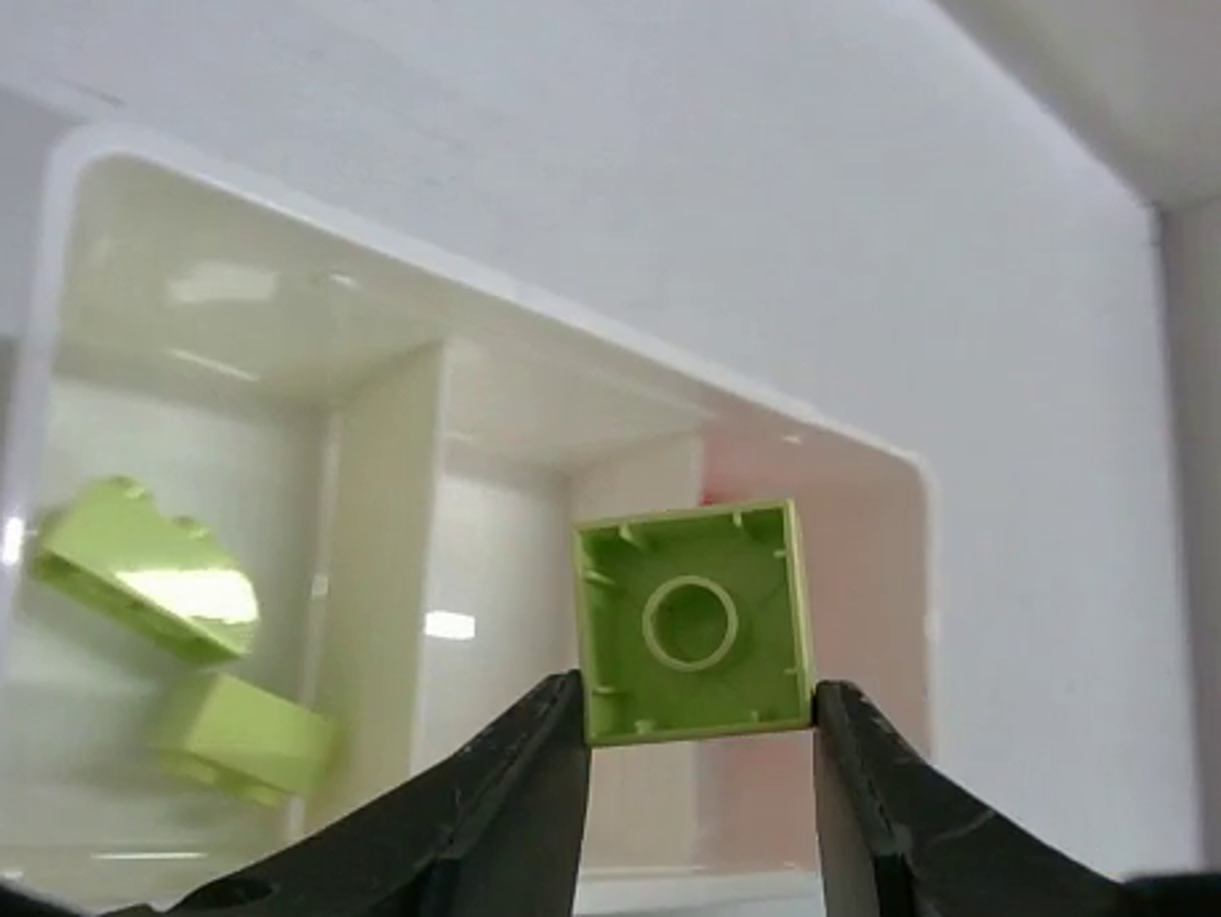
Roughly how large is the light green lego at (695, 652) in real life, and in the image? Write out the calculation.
True size ~ 3.2 cm
Edges: (682, 513), (703, 736)
Size in pixels = sqrt((703 - 682)**2 + (736 - 513)**2) = 224 px
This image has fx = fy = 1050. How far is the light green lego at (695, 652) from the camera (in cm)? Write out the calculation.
Depth = focal length * true size / size in pixels = 1050 * 3.2 / 224 = 15.0 cm
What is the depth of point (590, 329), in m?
0.257
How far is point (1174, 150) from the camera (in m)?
0.762
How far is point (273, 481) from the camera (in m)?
0.283
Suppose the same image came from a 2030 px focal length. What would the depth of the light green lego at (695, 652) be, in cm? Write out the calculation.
Depth = focal length * true size / size in pixels = 2030 * 3.2 / 224 = 29.0 cm
